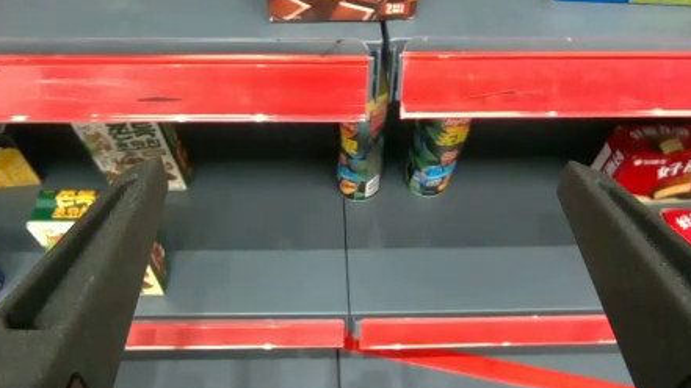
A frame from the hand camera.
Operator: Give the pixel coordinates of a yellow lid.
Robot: No yellow lid in view
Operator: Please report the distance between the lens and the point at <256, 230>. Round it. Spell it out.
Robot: Twenty-six inches
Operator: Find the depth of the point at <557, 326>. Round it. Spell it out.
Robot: Twenty-five inches
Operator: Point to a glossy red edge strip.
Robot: <99, 88>
